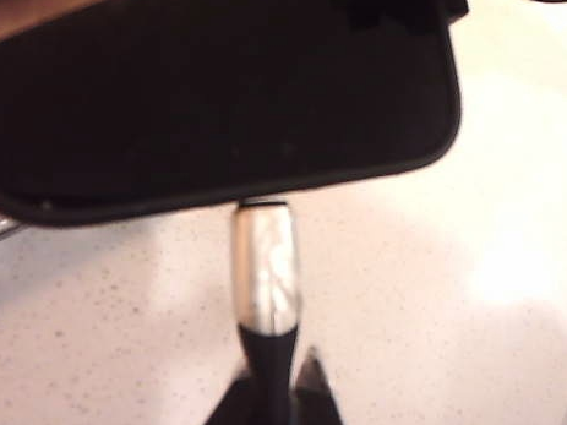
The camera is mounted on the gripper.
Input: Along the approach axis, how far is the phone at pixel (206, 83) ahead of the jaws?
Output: 0.4 inches
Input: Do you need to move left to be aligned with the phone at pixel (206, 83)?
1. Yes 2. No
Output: 1.
